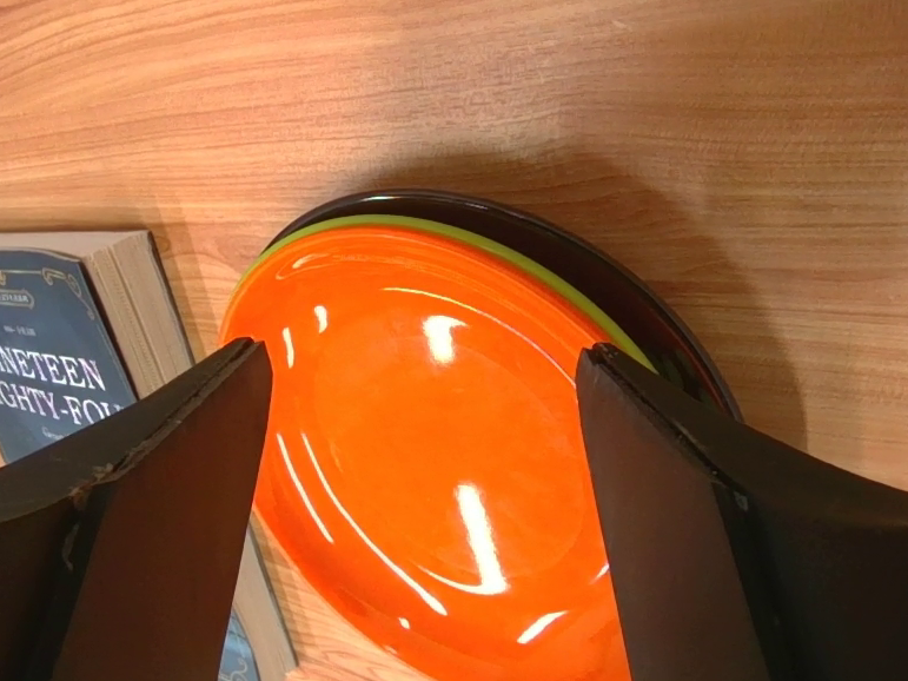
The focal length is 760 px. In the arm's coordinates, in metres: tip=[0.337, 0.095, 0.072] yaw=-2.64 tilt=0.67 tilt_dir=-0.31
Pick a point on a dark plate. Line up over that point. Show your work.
Dark plate: at (527, 233)
Where the gripper would land: (476, 304)
Error right in the image ≈ 0.005 m
Error up in the image ≈ 0.013 m
Image right, in the arm's axes = (cos(yaw), sin(yaw)) = (cos(-2.64), sin(-2.64)) = (-0.877, -0.481)
Image up, in the arm's axes = (-sin(yaw), cos(yaw)) = (0.481, -0.877)
Move = error right × image right + error up × image up = 0.005 × (-0.877, -0.481) + 0.013 × (0.481, -0.877) = (0.002, -0.014) m
Target = tip + move = (0.337, 0.095) + (0.002, -0.014) = (0.339, 0.081) m
Length of the move = √(0.002² + (-0.014)²) = 0.014 m
Already lined up (within 0.02 m)? 0.014 < 0.02, so yes
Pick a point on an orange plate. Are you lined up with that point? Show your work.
Orange plate: at (426, 507)
Where the gripper would land: (476, 304)
Error right in the image ≈ -0.019 m
Error up in the image ≈ -0.072 m
Image right, in the arm's axes = (cos(yaw), sin(yaw)) = (cos(-2.64), sin(-2.64)) = (-0.877, -0.481)
Image up, in the arm's axes = (-sin(yaw), cos(yaw)) = (0.481, -0.877)
Move = error right × image right + error up × image up = -0.019 × (-0.877, -0.481) + (-0.072) × (0.481, -0.877) = (-0.018, 0.072) m
Target = tip + move = (0.337, 0.095) + (-0.018, 0.072) = (0.319, 0.167) m
Length of the move = √((-0.018)² + 0.072²) = 0.074 m
Lined up (within 0.02 m)? 0.074 ≥ 0.02, so no
